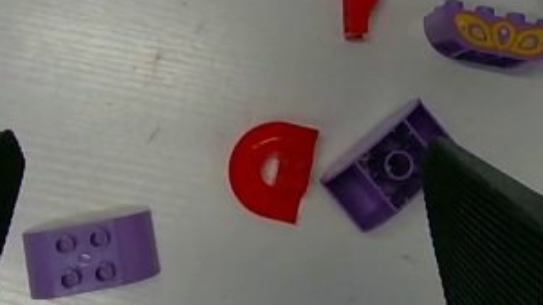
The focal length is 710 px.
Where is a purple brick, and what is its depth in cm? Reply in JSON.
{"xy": [98, 249], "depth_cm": 32.8}
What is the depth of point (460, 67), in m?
0.367
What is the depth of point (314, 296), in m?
0.349
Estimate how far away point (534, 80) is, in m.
0.368
